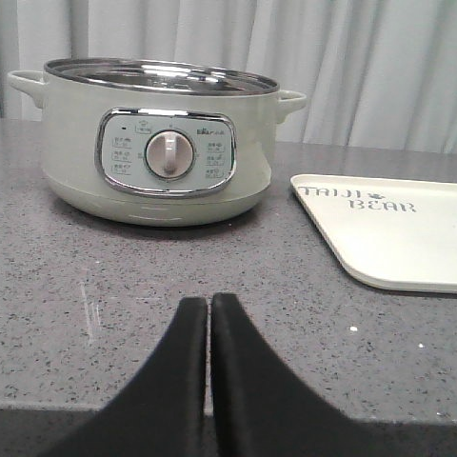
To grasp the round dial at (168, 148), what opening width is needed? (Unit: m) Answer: 0.039
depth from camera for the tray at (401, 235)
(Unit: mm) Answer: 471
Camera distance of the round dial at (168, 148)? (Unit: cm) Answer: 37.6
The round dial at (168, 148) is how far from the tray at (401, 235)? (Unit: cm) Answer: 25.5
